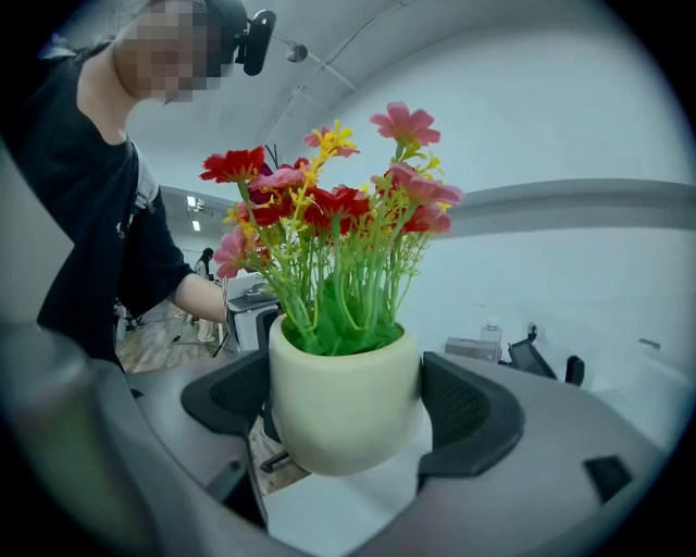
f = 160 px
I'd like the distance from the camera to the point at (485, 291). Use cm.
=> About 64.4 cm.
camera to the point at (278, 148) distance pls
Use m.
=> 2.168 m from the camera.
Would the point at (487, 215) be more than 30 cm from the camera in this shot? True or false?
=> true
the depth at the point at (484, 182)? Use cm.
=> Approximately 53.5 cm.
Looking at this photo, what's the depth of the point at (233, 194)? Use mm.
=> Roughly 1963 mm from the viewpoint.
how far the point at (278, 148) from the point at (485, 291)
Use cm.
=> Best guess: 310.7 cm.
